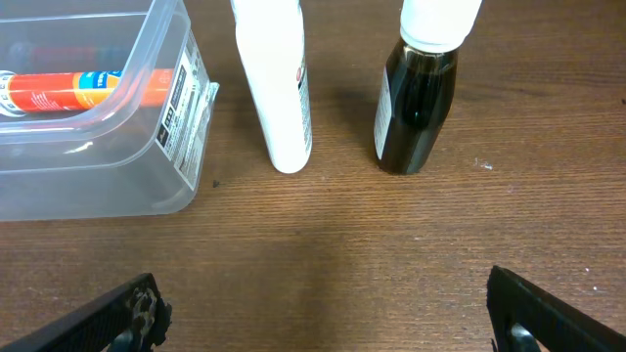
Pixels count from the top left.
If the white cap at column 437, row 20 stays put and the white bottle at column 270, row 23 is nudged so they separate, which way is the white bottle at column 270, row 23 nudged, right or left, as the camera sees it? left
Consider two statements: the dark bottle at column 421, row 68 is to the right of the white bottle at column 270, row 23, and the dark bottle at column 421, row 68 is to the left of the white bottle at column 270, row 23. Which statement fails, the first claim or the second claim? the second claim
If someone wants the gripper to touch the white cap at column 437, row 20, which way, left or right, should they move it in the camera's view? right
